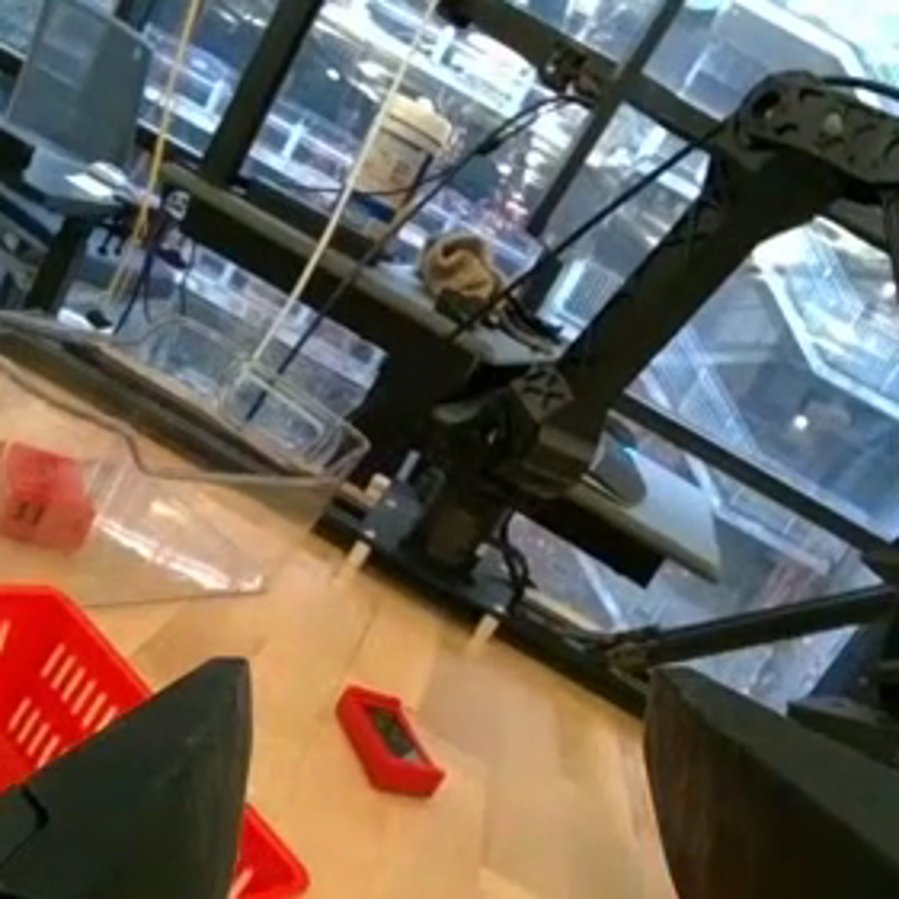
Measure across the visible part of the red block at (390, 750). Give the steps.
True size: about 6.7 cm
Opposite edges: (349, 686), (418, 794)
Size in pixels = sqrt((418 - 349)^2 + (794 - 686)^2) = 128 px
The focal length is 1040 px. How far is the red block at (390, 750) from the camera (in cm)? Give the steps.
Depth = focal length * true size / size in pixels = 1040 * 6.7 / 128 = 54.4 cm
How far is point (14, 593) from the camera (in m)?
0.367
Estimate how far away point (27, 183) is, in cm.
194.4
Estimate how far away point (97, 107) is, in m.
2.967
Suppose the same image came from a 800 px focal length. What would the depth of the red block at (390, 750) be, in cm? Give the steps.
Depth = focal length * true size / size in pixels = 800 * 6.7 / 128 = 41.9 cm
